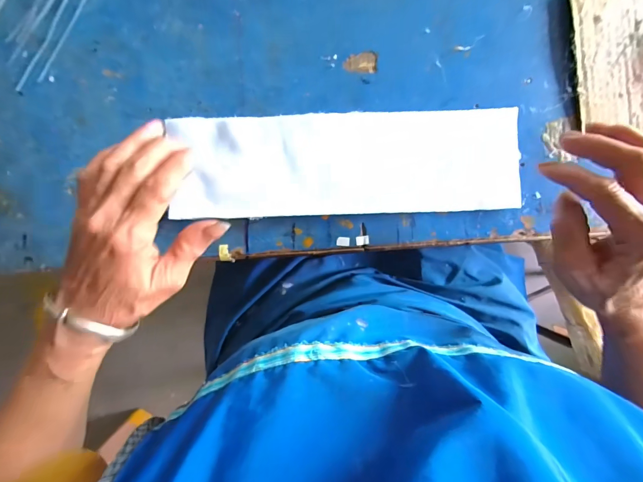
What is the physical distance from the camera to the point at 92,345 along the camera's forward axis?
0.215m

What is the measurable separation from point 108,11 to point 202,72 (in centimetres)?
10.1

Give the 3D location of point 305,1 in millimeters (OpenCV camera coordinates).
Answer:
(-14, -221, 292)

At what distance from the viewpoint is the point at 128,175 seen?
19.9 cm

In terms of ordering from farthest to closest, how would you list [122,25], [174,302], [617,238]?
[174,302] > [122,25] > [617,238]

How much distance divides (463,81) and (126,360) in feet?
4.019

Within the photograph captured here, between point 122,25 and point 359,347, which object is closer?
point 359,347

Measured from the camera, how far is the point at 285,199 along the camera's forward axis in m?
0.301

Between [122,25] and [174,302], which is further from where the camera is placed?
[174,302]

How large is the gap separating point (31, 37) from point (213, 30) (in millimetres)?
163

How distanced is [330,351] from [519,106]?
28.8cm

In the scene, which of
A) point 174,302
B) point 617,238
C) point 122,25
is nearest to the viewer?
point 617,238

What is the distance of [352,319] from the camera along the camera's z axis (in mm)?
232

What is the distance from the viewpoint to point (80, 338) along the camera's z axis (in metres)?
0.210

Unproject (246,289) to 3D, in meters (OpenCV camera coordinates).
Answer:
(-0.084, 0.054, 0.354)

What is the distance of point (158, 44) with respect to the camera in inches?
11.62

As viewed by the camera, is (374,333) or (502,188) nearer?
(374,333)

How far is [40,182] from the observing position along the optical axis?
298 mm

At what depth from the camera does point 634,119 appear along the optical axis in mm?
298

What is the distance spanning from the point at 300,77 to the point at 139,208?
19.4cm

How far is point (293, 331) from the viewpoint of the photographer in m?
0.220

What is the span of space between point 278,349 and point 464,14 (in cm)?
33.7

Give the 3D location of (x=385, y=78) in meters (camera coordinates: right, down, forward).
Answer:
(0.061, -0.155, 0.302)
